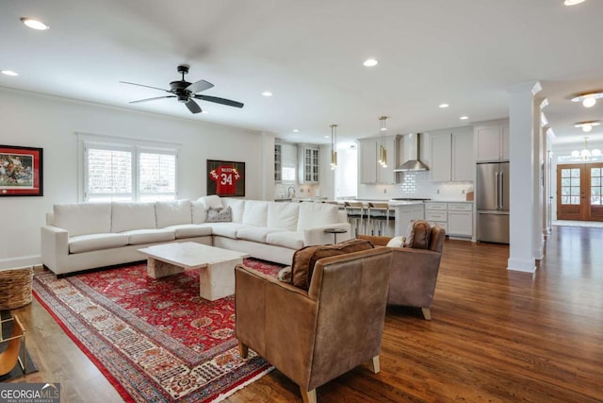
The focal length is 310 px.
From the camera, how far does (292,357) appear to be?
169 centimetres

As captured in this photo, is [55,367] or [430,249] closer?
[55,367]

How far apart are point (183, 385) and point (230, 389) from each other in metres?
0.29

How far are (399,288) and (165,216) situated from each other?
14.5 feet

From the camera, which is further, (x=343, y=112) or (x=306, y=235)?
(x=343, y=112)

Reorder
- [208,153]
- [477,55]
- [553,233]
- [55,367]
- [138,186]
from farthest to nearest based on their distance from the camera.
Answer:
[553,233], [208,153], [138,186], [477,55], [55,367]

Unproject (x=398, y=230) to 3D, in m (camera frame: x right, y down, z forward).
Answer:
(1.80, 0.55, 5.88)

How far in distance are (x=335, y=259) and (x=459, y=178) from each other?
6762mm

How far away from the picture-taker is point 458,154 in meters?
7.34

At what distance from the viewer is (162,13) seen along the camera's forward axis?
2.60m

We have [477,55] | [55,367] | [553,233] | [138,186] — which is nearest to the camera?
[55,367]

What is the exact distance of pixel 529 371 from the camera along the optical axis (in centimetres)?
204

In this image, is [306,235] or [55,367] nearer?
[55,367]

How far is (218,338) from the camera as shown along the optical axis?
249 cm

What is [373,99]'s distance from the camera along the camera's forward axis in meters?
5.06

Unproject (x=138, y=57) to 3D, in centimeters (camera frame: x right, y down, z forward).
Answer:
(-178, -157, 343)

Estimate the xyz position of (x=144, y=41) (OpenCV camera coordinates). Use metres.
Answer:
(-1.53, -1.56, 3.07)

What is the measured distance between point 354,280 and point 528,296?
2.89 m

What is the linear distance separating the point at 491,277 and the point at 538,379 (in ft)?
8.03

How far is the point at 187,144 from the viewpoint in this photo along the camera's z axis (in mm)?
6609

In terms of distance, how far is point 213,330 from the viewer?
8.62 ft

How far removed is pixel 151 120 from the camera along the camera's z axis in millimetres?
6035

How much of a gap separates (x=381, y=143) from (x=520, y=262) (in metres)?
4.77
